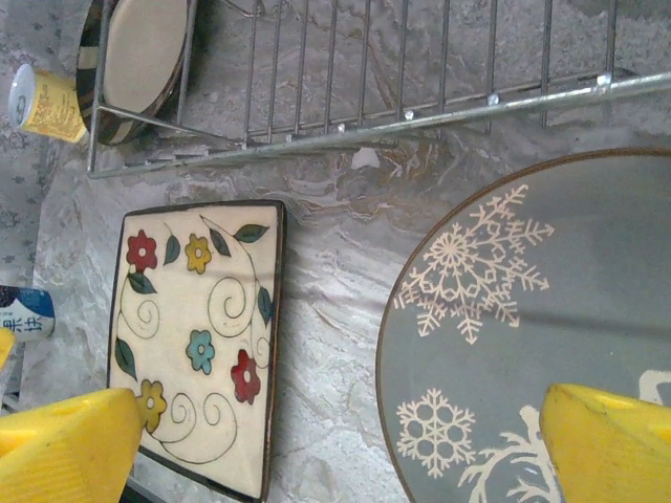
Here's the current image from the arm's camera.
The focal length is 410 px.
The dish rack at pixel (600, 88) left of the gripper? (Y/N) N
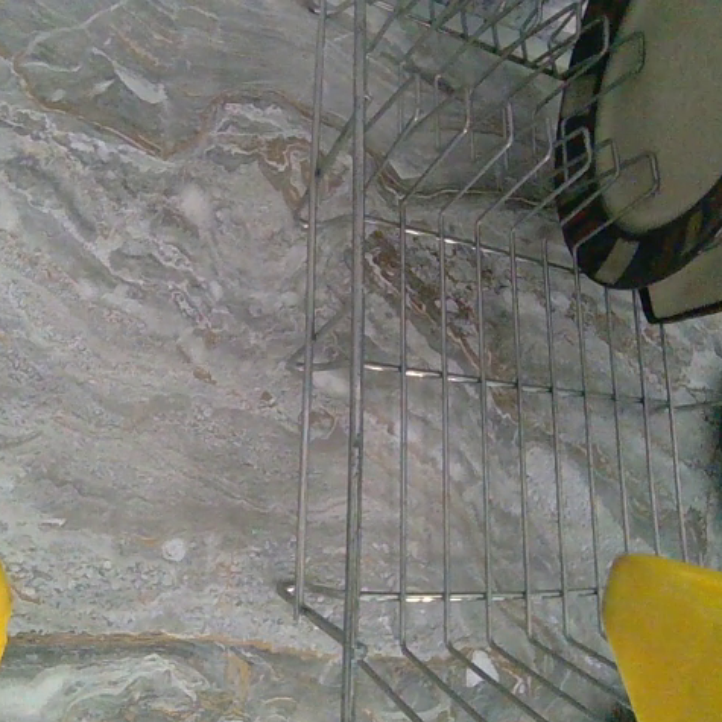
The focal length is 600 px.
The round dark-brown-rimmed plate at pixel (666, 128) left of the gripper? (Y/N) N
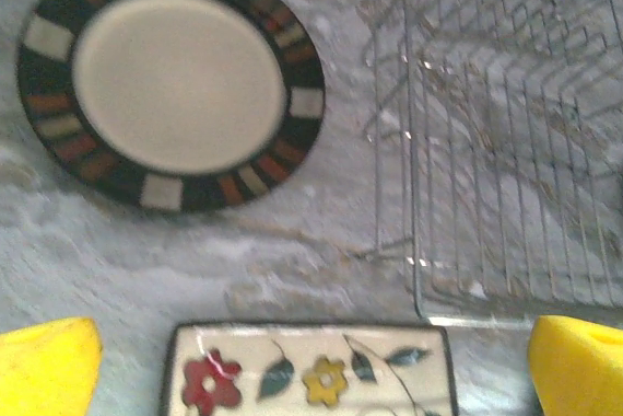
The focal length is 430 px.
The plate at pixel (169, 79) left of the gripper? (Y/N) Y
